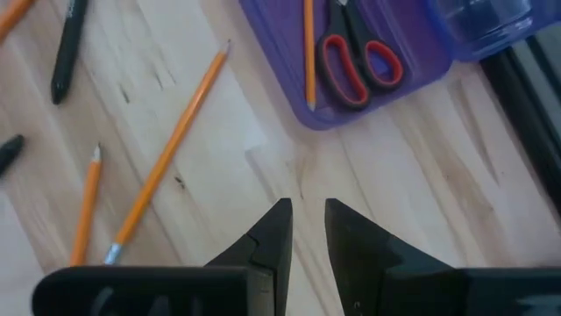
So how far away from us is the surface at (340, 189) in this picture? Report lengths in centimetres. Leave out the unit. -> 23
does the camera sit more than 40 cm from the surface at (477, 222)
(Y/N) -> N
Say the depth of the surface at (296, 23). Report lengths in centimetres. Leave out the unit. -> 24
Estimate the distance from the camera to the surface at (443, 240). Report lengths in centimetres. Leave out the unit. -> 24
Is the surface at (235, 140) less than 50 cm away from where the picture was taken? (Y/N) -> Y
